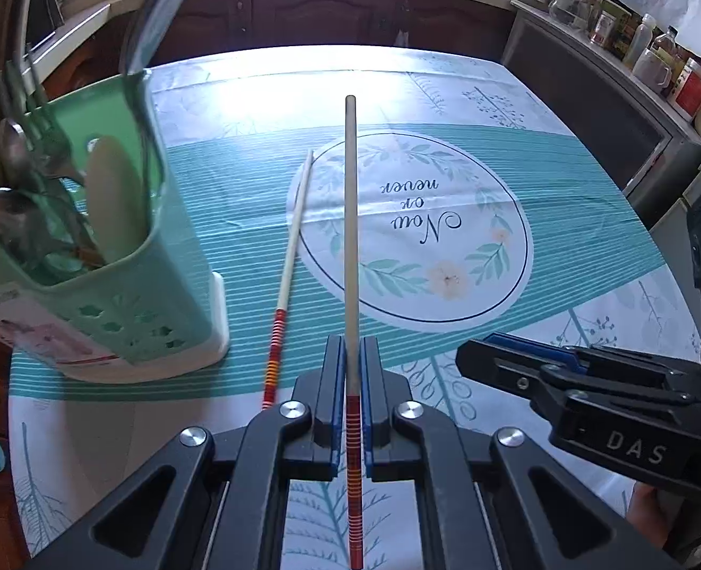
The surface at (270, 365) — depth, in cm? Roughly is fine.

Close to 18 centimeters.

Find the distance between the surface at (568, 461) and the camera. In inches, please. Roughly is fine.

It's 6 inches away.

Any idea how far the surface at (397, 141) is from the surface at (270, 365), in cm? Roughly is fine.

They're about 24 centimeters apart.

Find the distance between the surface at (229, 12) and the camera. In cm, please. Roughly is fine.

The surface at (229, 12) sits about 53 centimeters away.

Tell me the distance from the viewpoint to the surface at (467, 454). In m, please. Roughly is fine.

About 0.07 meters.

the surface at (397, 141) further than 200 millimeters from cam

yep

